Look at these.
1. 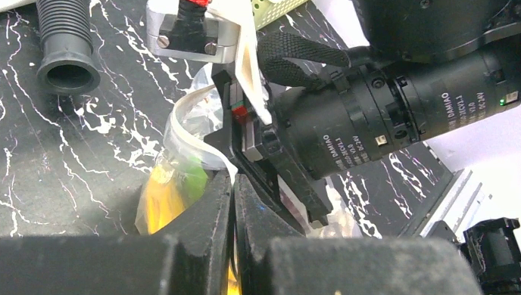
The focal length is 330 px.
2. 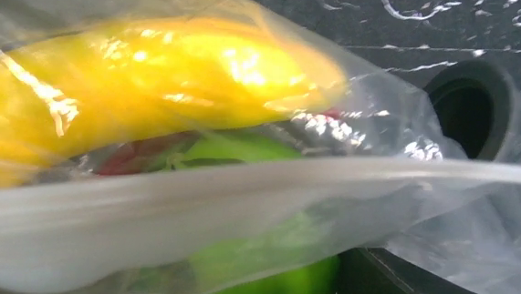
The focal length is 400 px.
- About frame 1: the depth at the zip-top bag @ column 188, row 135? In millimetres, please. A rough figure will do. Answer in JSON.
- {"answer_mm": 147}
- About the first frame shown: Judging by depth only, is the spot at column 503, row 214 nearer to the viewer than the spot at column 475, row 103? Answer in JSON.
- {"answer": false}
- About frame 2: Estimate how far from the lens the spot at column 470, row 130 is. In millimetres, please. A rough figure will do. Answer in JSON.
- {"answer_mm": 149}
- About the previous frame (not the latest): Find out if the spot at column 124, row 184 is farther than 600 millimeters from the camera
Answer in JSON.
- {"answer": false}
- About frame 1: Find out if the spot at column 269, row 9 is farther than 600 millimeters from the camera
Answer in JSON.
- {"answer": false}
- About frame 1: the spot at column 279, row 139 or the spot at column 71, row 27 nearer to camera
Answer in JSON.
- {"answer": "spot at column 279, row 139"}
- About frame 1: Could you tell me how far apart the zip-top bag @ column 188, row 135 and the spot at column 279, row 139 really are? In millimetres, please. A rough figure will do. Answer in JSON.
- {"answer_mm": 42}
